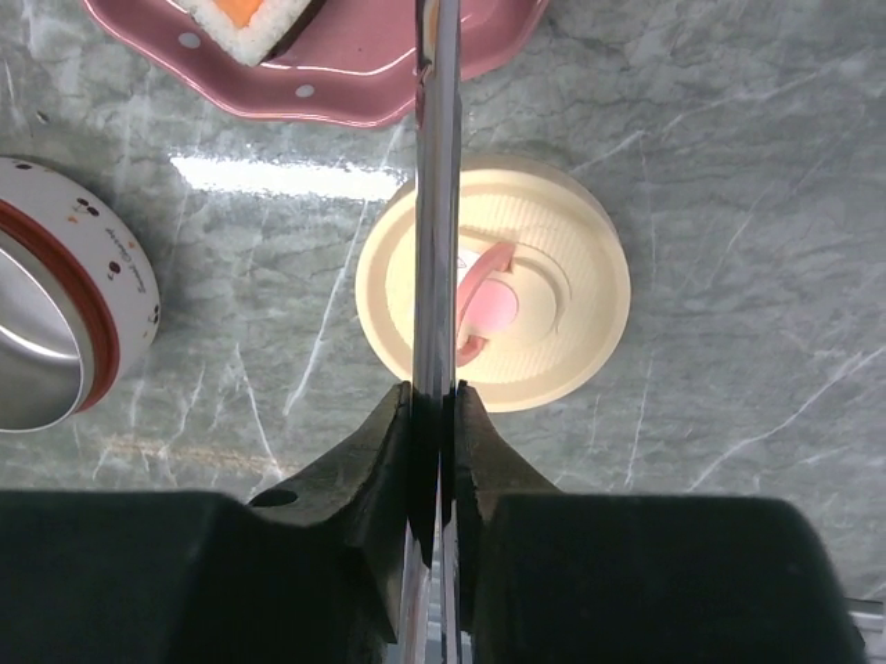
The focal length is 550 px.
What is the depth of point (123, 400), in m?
0.308
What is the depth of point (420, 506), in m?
0.125
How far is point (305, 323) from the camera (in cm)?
26.8
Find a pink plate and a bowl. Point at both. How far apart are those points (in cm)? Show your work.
Pink plate: pixel (346, 69), depth ≈ 19.7 cm
Bowl: pixel (78, 284), depth ≈ 21.3 cm
Offset across the image ≈ 13.3 cm
Depth offset = 21.3 − 19.7 = 1.6 cm
Straight-line distance = √(offset across the image² + depth offset²) = √(13.3² + 1.6²) = 13.4 cm
